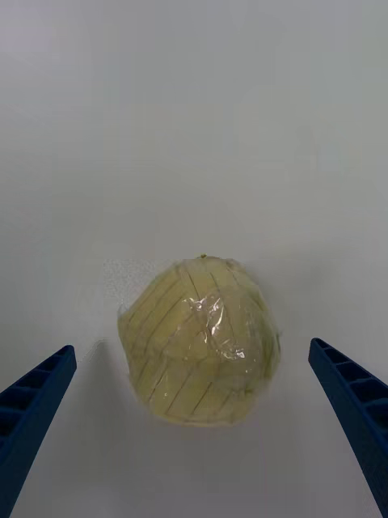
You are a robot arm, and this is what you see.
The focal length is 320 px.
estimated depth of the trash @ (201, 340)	107 mm
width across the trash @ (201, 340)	59 mm
